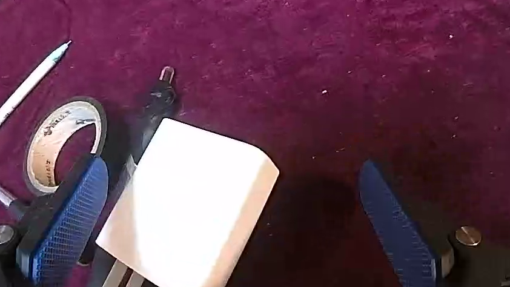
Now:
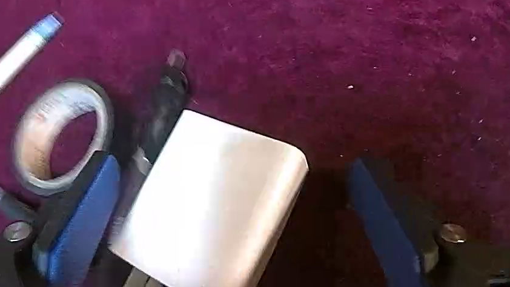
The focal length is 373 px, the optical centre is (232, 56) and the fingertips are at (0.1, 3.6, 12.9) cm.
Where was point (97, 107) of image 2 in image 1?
[95, 120]
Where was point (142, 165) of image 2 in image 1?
[130, 170]
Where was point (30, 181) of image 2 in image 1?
[39, 189]
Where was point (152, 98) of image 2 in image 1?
[144, 110]
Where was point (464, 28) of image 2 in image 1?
[442, 27]
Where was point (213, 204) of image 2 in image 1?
[190, 203]
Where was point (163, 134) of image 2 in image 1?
[148, 141]
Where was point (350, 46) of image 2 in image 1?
[328, 52]
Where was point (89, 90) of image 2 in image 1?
[90, 106]
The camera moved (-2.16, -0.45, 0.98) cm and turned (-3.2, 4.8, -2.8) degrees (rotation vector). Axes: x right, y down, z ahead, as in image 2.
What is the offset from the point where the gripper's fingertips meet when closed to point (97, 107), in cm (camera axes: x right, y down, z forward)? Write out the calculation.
Same point in image 1: (95, 120)
Lens distortion: small
Without the rotation = (95, 120) rotated by (3.2, -4.8, 2.8) degrees = (57, 93)
Parallax in x = 57 − 97 = -40 px
Pixels from centre = 57 − 232 = -175 px
Depth = (focal length × move right − pixels from centre × move ahead) / parallax = (373 × (-2.16) − (-175) × 0.98) / (-40) = (-805.68 − (-171.5)) / (-40) = -634.18 / (-40) = 15.9 cm
Right of the camera ≈ -6.0 cm
Down from the camera ≈ 2.3 cm
From the fingertips = (right, down, depth) − fingertips = (-6.0, 2.3, 15.9) − (0.1, 3.6, 12.9) = (-6.1, -1.3, 3.0) cm
Between the fingers? no
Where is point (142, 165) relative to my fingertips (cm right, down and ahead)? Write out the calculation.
Same point in image 1: (130, 170)
Lens distortion: small
Without the rotation = (130, 170) rotated by (3.2, -4.8, 2.8) degrees = (92, 144)
Parallax in x = 92 − 142 = -50 px
Pixels from centre = 92 − 232 = -140 px
Depth = (focal length × move right − pixels from centre × move ahead) / parallax = (373 × (-2.16) − (-140) × 0.98) / (-50) = (-805.68 − (-137.2)) / (-50) = -668.48 / (-50) = 13.4 cm
Right of the camera ≈ -3.4 cm
Down from the camera ≈ 4.1 cm
From the fingertips = (right, down, depth) − fingertips = (-3.4, 4.1, 13.4) − (0.1, 3.6, 12.9) = (-3.5, 0.5, 0.5) cm
Between the fingers? maybe
